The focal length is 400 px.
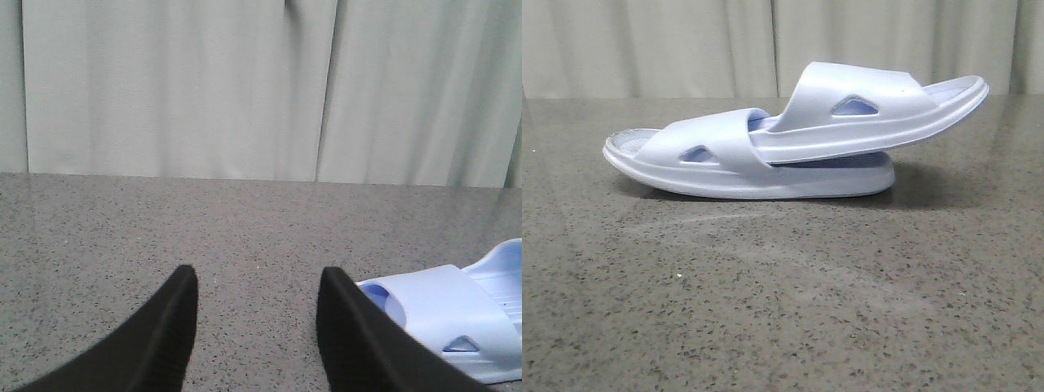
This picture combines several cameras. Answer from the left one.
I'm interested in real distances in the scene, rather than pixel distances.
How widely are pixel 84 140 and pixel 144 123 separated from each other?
85 mm

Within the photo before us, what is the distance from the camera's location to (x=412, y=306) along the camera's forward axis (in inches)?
12.10

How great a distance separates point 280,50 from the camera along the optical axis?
0.595 meters

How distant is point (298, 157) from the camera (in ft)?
2.187

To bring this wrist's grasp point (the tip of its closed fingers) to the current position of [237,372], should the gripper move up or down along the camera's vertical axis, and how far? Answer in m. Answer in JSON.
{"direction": "down", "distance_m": 0.106}

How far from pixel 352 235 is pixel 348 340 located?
1.444 ft

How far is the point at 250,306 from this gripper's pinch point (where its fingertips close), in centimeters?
25.8

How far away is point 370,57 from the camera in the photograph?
624mm

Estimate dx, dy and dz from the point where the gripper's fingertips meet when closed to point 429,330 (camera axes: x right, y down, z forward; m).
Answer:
(0.121, 0.075, 0.176)

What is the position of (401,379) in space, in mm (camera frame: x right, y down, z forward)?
(23, 32, 66)

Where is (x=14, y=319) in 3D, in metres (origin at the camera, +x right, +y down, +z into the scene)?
(-0.191, 0.108, 0.314)

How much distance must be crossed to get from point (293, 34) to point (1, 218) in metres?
0.451

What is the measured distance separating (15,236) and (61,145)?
0.180 metres

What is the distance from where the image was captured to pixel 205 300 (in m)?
0.362

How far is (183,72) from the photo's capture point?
59.0 centimetres

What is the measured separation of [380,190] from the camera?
682 millimetres

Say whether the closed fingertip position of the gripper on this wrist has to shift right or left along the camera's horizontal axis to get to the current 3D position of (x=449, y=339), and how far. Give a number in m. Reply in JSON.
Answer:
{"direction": "right", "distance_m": 0.136}

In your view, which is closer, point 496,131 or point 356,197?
point 356,197

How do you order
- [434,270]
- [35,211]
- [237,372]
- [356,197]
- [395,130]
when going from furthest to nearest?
[395,130] > [356,197] > [35,211] > [434,270] > [237,372]

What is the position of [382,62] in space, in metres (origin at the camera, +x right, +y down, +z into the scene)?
(0.192, -0.185, 0.639)

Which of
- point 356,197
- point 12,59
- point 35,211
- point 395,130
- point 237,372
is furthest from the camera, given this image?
point 395,130

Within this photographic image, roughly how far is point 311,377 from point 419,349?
0.816 feet

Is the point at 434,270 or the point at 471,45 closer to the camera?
the point at 434,270

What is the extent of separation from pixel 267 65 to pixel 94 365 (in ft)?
1.847

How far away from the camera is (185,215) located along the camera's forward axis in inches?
19.98

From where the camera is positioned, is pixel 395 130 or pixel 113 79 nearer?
pixel 113 79

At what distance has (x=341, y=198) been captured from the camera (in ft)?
2.053
